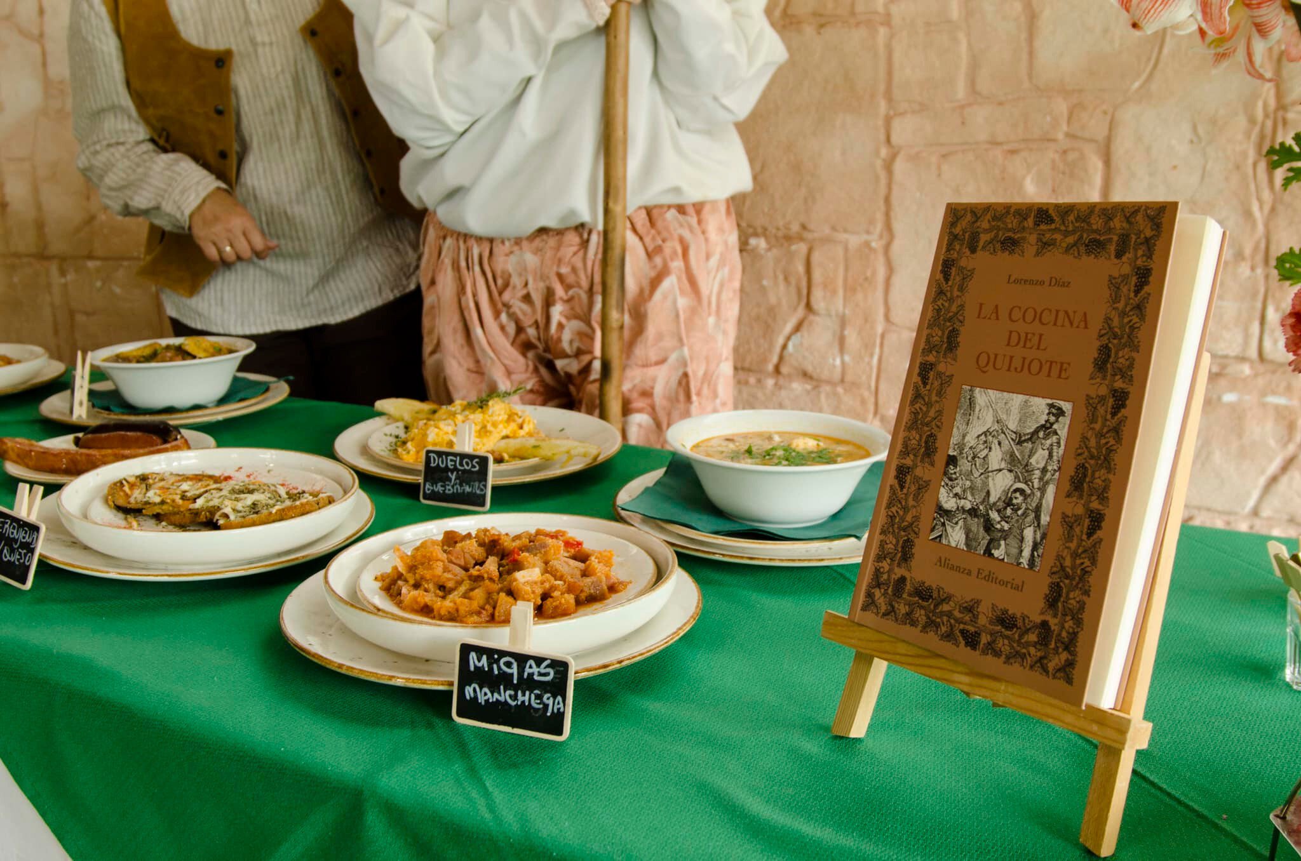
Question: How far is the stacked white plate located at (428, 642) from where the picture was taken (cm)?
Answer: 79.8 cm

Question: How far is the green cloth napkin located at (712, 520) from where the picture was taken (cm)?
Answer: 101.6 cm

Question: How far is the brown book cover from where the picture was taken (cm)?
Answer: 69.9 cm

